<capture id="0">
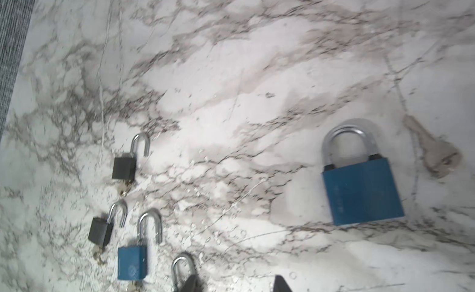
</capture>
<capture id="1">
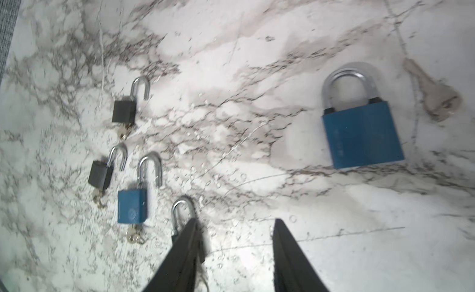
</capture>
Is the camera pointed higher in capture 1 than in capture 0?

no

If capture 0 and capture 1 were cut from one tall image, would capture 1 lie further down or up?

down

